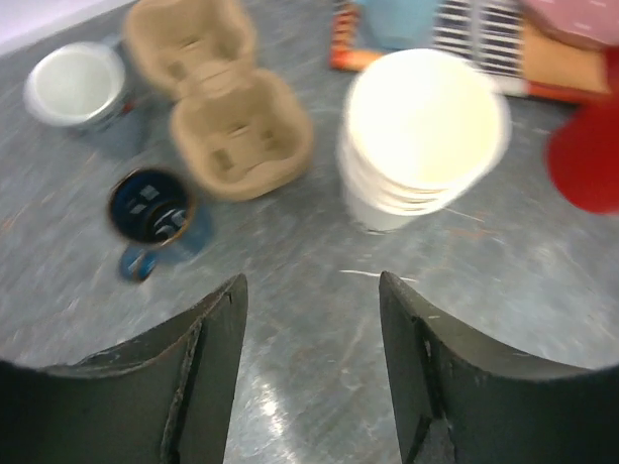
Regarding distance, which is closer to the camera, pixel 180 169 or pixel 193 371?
pixel 193 371

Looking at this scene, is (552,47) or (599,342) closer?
(599,342)

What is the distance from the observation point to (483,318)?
1.163 ft

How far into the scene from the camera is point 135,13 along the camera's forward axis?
354 millimetres

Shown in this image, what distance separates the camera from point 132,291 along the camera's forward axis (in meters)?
0.354

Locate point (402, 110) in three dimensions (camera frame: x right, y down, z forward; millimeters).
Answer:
(60, -78, 252)

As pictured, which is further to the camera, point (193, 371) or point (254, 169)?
point (254, 169)

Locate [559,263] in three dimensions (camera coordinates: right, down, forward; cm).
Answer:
(23.8, 3.0, 36.9)

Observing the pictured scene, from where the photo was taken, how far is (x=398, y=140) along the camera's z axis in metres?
0.254

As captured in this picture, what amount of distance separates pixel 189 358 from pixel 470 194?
1.172 ft

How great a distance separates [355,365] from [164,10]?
365mm

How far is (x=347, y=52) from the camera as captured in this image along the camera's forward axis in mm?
406

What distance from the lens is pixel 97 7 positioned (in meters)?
0.431

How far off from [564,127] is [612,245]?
124 millimetres

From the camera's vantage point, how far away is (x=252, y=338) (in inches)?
13.63

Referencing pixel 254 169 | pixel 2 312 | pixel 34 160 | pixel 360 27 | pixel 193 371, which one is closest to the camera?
pixel 193 371

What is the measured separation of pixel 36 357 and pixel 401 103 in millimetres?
358

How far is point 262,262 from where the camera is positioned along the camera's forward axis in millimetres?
363

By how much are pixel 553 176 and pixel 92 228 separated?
0.447 meters

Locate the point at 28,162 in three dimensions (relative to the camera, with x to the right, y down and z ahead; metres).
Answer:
(-0.270, -0.067, 0.382)

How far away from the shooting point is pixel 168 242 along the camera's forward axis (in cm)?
28.2

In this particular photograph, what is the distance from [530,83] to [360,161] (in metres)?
0.281

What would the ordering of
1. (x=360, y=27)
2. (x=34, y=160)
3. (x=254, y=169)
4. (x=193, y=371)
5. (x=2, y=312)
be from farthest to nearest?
(x=360, y=27), (x=34, y=160), (x=2, y=312), (x=254, y=169), (x=193, y=371)
